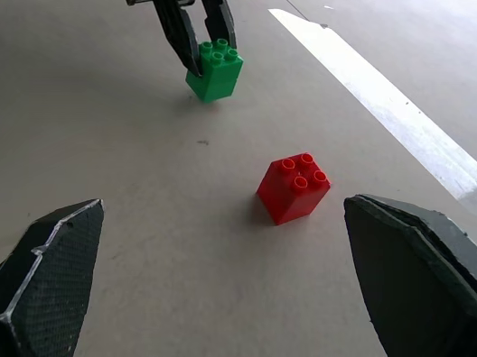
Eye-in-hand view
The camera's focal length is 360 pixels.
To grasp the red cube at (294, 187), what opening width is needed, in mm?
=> about 45mm
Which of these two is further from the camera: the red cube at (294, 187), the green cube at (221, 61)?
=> the green cube
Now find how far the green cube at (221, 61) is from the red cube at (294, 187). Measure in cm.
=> about 11.8cm
